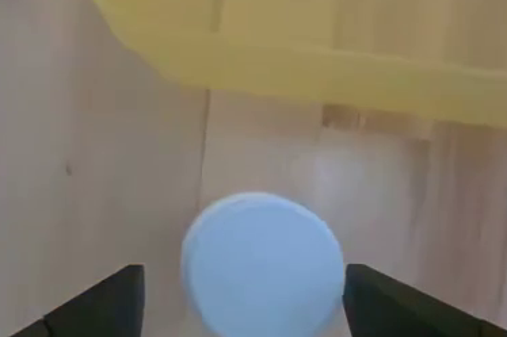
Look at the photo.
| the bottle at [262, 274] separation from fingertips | 1 cm |
